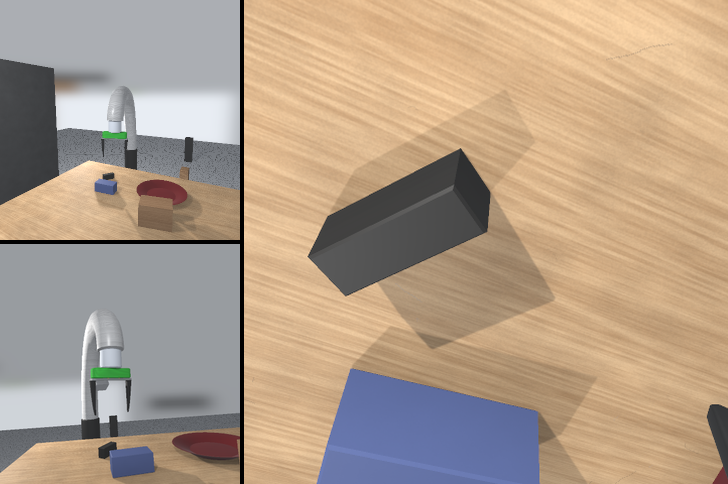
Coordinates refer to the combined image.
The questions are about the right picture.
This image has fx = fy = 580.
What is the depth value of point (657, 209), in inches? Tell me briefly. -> Point (657, 209) is at a depth of 7.8 inches.
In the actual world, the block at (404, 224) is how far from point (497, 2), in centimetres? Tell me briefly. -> The distance separating the block at (404, 224) and point (497, 2) is roughly 6.8 centimetres.
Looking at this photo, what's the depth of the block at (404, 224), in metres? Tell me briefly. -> Seen from the camera, the block at (404, 224) lies at a depth of 0.176 metres.
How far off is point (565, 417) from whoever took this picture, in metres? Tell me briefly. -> The camera sees point (565, 417) at a depth of 0.265 metres.
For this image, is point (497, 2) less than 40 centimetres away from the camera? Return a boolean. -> True
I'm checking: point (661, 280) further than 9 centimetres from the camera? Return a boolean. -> True
